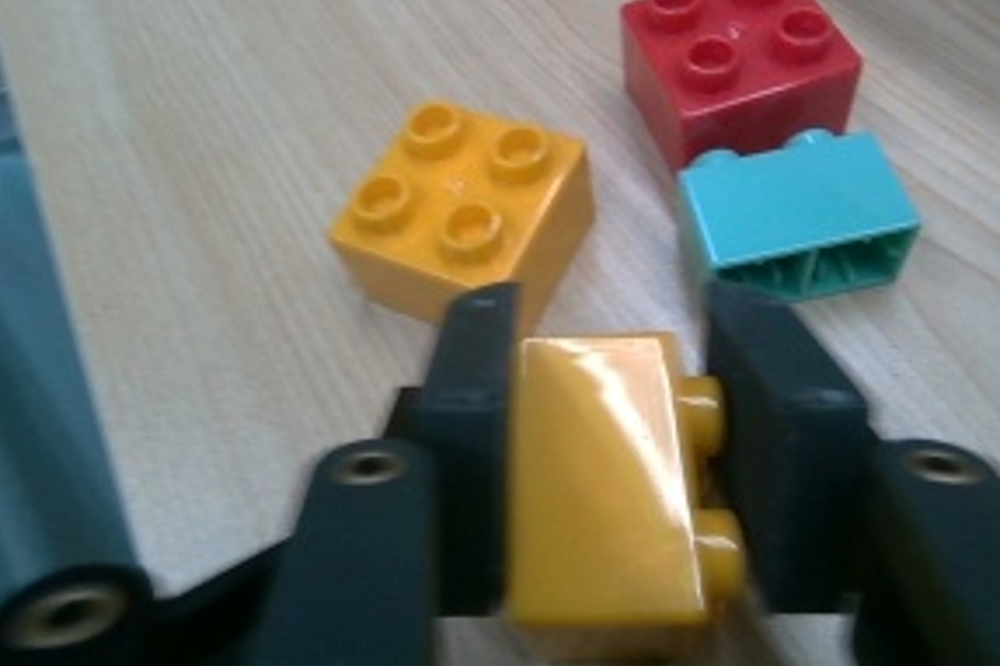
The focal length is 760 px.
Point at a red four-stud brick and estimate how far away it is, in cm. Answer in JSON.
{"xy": [740, 50], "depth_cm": 12.6}
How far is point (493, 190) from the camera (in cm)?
11.9
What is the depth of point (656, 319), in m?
0.124
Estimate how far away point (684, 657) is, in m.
0.096
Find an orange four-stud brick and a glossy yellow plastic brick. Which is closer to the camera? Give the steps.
Orange four-stud brick: pixel (458, 207), depth: about 11.4 cm
Glossy yellow plastic brick: pixel (604, 486), depth: about 7.6 cm
Comparison: 7.6 < 11.4
Closer: glossy yellow plastic brick
